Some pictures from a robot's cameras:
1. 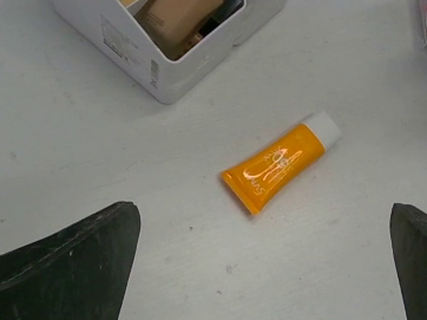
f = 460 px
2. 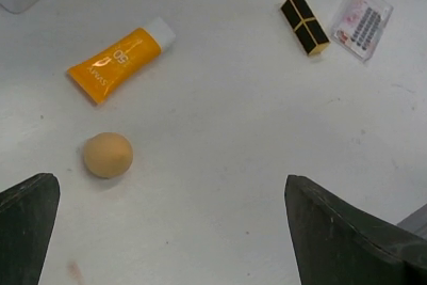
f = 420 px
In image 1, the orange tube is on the right.
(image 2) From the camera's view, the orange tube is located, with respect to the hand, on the left.
